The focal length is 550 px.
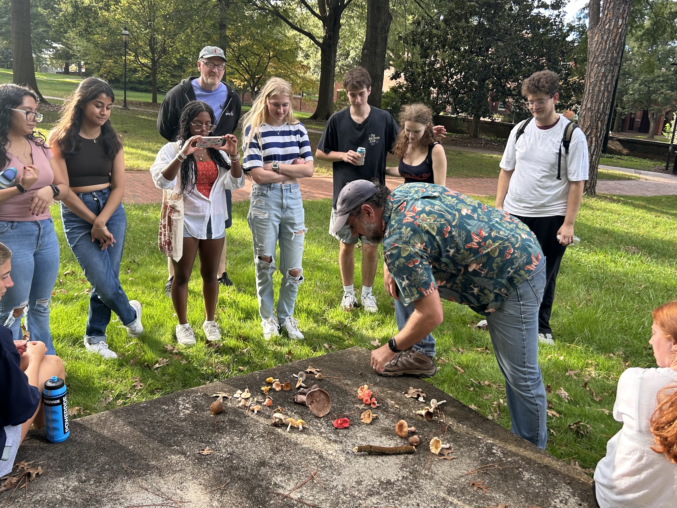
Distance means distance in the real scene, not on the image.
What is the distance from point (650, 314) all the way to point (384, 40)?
1239cm

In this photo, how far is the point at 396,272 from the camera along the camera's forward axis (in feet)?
8.44

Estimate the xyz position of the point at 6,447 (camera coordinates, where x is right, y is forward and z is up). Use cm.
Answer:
(-152, 255, -88)

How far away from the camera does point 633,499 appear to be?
232cm

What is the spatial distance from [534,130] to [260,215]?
2.58 meters

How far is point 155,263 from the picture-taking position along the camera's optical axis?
6667mm

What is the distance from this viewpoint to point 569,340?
5273 millimetres

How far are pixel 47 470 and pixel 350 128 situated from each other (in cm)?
380

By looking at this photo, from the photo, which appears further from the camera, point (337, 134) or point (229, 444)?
point (337, 134)

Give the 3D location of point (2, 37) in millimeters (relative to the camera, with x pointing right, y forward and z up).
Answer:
(-29595, 48934, 19120)

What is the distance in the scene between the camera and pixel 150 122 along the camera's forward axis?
23.3 meters

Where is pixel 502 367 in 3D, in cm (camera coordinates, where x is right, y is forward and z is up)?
(94, 313, -65)

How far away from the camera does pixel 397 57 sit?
1240 inches

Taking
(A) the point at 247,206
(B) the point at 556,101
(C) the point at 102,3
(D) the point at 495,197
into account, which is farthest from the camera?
(C) the point at 102,3

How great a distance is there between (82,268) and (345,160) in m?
2.49

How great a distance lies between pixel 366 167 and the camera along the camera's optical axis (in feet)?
17.5

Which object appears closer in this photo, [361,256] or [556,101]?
[556,101]

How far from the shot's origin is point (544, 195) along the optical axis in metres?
4.84

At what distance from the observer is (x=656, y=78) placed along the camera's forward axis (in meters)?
45.0

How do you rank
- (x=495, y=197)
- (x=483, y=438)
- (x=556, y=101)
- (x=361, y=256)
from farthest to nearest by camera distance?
(x=495, y=197) → (x=361, y=256) → (x=556, y=101) → (x=483, y=438)

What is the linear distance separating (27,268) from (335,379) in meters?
2.12

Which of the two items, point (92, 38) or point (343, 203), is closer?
point (343, 203)

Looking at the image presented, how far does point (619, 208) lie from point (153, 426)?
11.8 m
